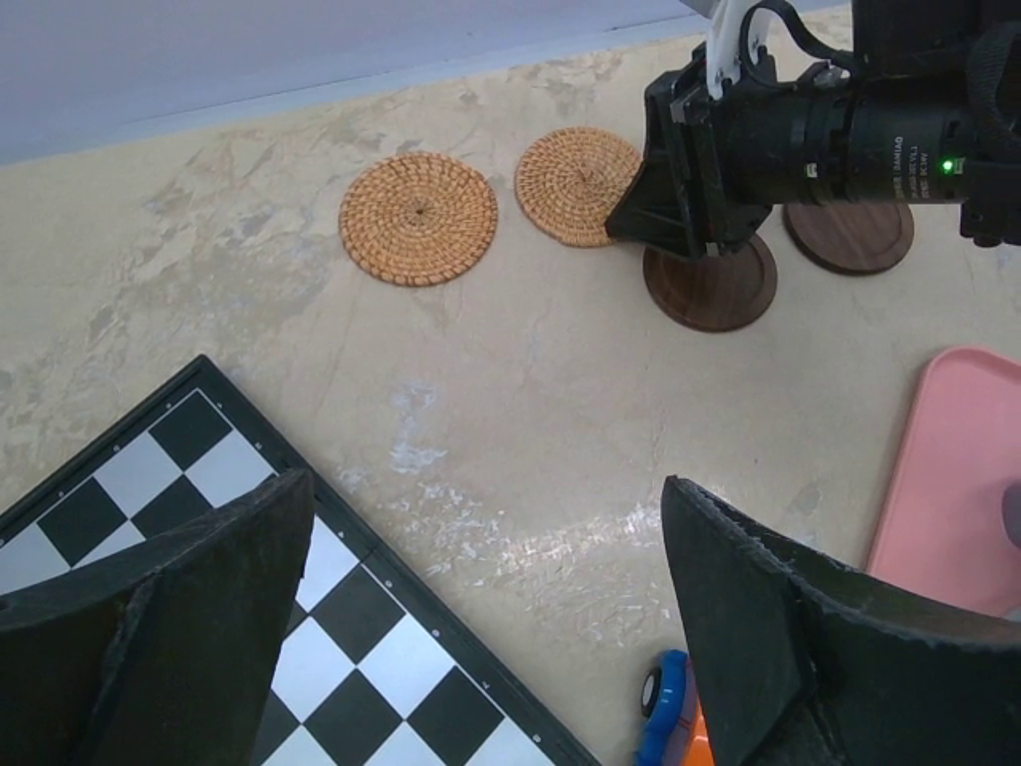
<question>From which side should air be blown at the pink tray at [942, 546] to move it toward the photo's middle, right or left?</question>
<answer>right</answer>
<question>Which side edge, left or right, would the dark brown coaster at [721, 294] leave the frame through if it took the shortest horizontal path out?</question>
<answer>right</answer>
